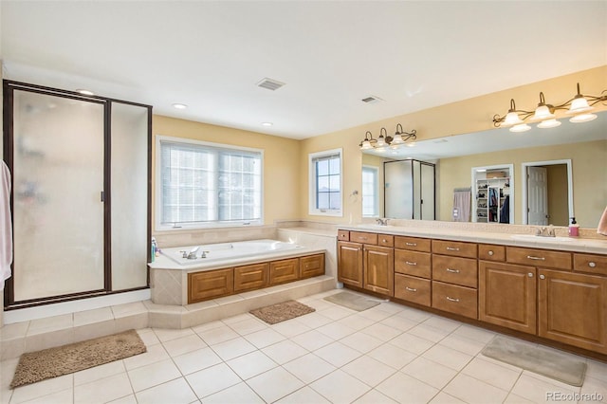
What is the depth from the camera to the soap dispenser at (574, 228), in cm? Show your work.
Edges: (574, 216), (573, 237)
Real size across the view ≈ 19.7 cm
Apparent size = √((574 - 573)² + (237 - 216)²) = 21 px
Focal length ≈ 290 px
Depth = focal length · real size / apparent size = 290 · 19.7 / 21 = 272.0 cm
